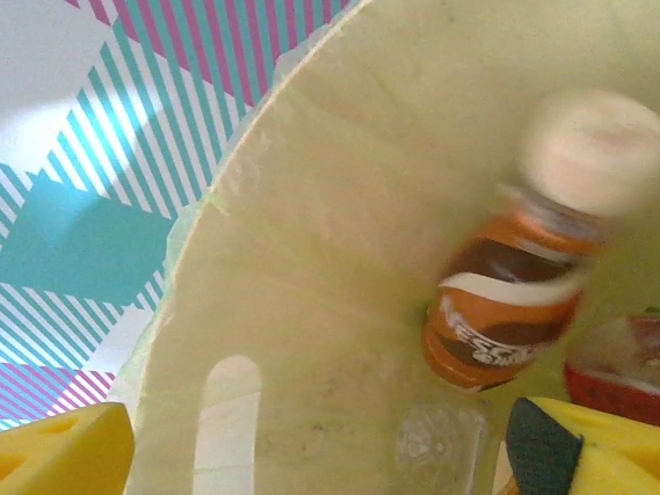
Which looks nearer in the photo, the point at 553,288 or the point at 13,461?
the point at 13,461

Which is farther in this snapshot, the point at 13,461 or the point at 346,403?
the point at 346,403

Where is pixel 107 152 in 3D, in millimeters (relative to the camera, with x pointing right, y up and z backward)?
(-114, 49, -229)

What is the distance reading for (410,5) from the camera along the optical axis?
0.129m

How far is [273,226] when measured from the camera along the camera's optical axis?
171 mm

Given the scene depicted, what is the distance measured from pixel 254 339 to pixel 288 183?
6.6cm

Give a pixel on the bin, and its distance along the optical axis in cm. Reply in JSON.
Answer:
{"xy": [330, 239], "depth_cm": 18.7}

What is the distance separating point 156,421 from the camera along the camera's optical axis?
16.3cm

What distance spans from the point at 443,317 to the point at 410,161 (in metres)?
0.070

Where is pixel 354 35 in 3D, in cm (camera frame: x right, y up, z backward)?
(0.7, 6.4, -13.7)

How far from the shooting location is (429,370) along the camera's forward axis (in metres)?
0.239

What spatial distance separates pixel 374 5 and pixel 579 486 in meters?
0.126

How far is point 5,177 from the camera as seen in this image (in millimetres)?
220

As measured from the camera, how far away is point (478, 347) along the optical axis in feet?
0.623

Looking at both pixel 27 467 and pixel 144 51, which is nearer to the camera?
pixel 27 467

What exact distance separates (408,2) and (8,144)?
0.193 m

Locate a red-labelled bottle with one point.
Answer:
[631,378]

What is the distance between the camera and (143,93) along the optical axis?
0.213 m

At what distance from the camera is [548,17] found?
0.400ft
